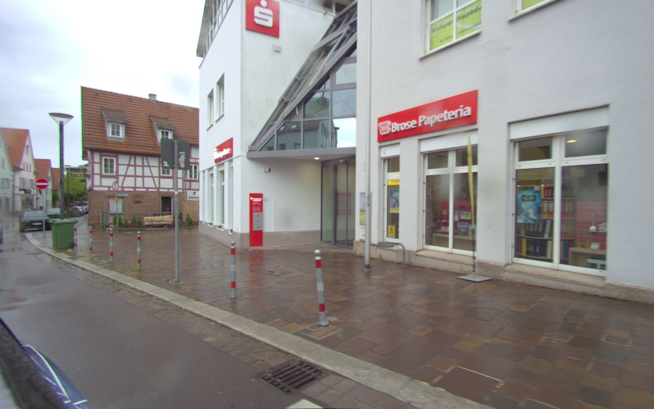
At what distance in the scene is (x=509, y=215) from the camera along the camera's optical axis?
6.39 metres

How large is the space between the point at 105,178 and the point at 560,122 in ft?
89.0

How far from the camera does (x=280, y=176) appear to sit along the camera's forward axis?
12.2 meters

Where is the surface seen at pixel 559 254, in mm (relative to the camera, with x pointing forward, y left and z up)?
(5869, -4106, -856)

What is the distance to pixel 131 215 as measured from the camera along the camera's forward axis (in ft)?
83.6

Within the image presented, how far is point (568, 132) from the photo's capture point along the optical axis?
5.78m

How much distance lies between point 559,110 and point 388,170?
14.2 ft

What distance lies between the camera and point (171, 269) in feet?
89.3

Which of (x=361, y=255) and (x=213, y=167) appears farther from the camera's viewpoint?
(x=213, y=167)

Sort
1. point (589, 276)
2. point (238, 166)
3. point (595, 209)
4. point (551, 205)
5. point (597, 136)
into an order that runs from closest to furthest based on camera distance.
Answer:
point (589, 276)
point (595, 209)
point (551, 205)
point (597, 136)
point (238, 166)

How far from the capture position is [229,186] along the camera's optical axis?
1302cm

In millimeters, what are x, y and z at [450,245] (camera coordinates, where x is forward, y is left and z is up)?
(8406, -3187, -1020)

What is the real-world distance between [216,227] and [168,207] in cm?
1731

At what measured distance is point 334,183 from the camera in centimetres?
1331

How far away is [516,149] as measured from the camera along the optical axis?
6.45m

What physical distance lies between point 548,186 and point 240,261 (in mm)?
8927

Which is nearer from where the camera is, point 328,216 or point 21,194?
point 328,216

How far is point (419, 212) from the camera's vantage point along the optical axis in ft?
26.8

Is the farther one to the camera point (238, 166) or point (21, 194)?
point (21, 194)

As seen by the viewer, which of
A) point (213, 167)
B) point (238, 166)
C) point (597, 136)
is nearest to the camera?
point (597, 136)

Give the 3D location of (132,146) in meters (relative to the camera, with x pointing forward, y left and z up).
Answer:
(25.68, 14.32, 4.16)

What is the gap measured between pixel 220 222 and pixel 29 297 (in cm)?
1198

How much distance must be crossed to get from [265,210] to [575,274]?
349 inches
